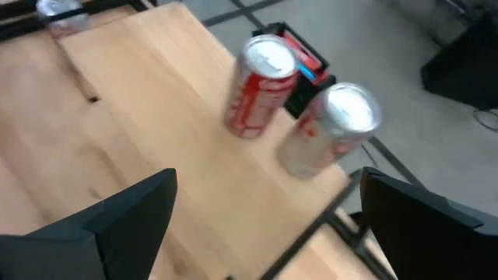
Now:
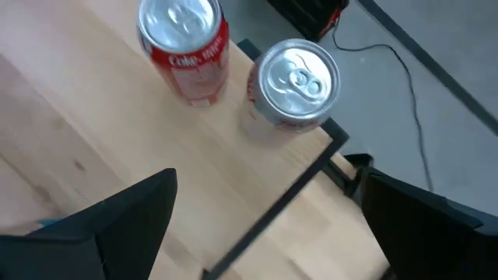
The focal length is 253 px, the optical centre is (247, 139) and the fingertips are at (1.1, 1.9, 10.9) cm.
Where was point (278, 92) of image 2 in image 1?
[339, 112]
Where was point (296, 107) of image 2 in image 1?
[352, 124]
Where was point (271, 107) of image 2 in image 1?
[336, 121]
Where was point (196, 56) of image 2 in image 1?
[280, 82]
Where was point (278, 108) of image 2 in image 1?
[340, 122]
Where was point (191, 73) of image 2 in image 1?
[270, 97]
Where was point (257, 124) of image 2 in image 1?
[309, 145]
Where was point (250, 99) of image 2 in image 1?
[313, 120]
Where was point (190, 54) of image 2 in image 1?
[277, 80]
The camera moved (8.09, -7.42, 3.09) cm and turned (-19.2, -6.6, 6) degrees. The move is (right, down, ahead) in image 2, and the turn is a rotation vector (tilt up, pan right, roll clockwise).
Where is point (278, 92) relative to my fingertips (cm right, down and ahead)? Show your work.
Same point in image 1: (339, 112)
Lens distortion: small
Without the rotation = (339, 112) rotated by (19.2, 6.6, -6) degrees = (377, 2)
Parallax in x = 377 - 278 = 99 px
Pixels from centre = 377 - 247 = 130 px
Depth = (focal length × move right - pixels from centre × move ahead) / parallax = (253 × 8.09 - 130 × 3.09) / 99 = (2046.77 - 401.7) / 99 = 1645.07 / 99 = 16.6 cm
Right of the camera = (x - centre x) × depth / focal length = (278 - 247) × 16.6 / 253 = 2.0 cm
Down from the camera = (y - centre y) × depth / focal length = (92 - 139) × 16.6 / 253 = -3.1 cm
Offset = (right, down, depth) - fingertips = (2.0, -3.1, 16.6) - (1.1, 1.9, 10.9) = (0.9, -5.0, 5.7) cm
Between the fingers? no
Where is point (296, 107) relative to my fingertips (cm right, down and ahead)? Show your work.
Same point in image 1: (352, 124)
Lens distortion: small
Without the rotation = (352, 124) rotated by (19.2, 6.6, -6) degrees = (393, 15)
Parallax in x = 393 - 296 = 97 px
Pixels from centre = 393 - 247 = 146 px
Depth = (focal length × move right - pixels from centre × move ahead) / parallax = (253 × 8.09 - 146 × 3.09) / 97 = (2046.77 - 451.14) / 97 = 1595.63 / 97 = 16.4 cm
Right of the camera = (x - centre x) × depth / focal length = (296 - 247) × 16.4 / 253 = 3.2 cm
Down from the camera = (y - centre y) × depth / focal length = (107 - 139) × 16.4 / 253 = -2.1 cm
Offset = (right, down, depth) - fingertips = (3.2, -2.1, 16.4) - (1.1, 1.9, 10.9) = (2.1, -4.0, 5.5) cm
Between the fingers? no
